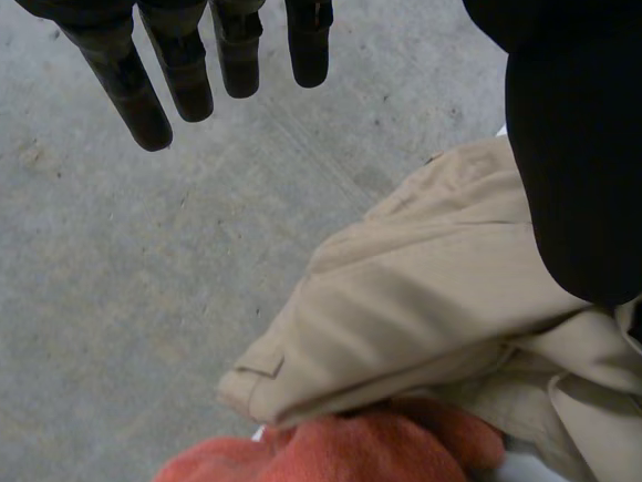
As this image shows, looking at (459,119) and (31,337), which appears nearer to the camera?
(31,337)

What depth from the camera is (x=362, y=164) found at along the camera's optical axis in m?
0.611

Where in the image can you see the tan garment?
(431,294)

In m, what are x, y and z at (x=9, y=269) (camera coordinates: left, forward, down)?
(0.335, 0.462, 0.031)

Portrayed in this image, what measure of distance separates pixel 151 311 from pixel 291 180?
0.239 m

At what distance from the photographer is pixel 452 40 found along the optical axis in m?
0.674

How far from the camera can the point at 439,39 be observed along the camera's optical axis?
66.6 cm

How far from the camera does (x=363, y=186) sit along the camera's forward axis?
2.002ft

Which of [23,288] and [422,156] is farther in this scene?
[422,156]

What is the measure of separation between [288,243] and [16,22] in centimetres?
39.3

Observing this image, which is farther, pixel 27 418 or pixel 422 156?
pixel 422 156

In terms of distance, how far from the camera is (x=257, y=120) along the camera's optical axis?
1.849ft

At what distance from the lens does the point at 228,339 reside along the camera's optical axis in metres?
0.537

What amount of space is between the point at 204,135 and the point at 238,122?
0.047 m

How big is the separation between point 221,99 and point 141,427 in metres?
0.407

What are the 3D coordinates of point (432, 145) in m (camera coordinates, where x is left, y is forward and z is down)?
(-0.167, 0.651, -0.143)

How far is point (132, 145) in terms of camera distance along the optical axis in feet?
1.675

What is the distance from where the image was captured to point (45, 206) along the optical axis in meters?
0.477
